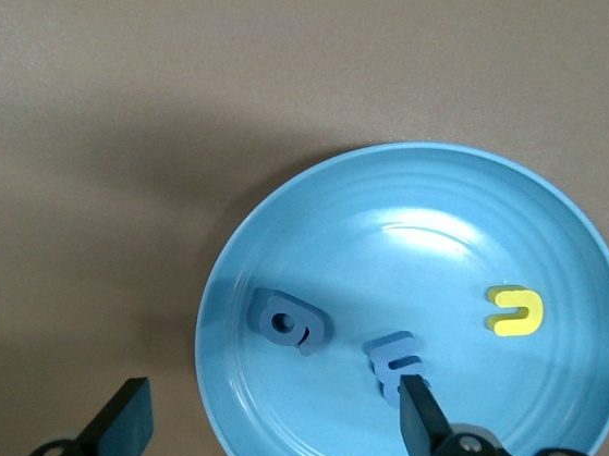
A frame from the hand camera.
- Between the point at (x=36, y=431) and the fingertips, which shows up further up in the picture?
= The fingertips.
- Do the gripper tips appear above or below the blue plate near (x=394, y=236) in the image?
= Below.
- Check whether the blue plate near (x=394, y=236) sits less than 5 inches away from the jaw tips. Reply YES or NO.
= YES.
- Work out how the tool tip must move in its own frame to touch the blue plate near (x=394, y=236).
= Right: 2.2 inches, then up: 2.0 inches, then forward: 1.7 inches.
